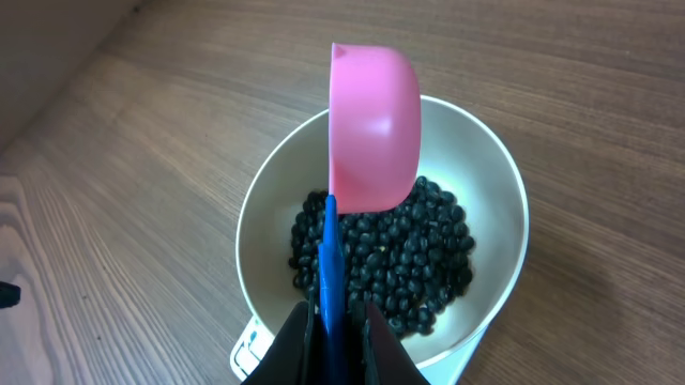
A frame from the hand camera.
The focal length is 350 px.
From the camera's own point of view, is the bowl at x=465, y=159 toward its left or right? right
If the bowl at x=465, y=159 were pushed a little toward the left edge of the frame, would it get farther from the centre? no
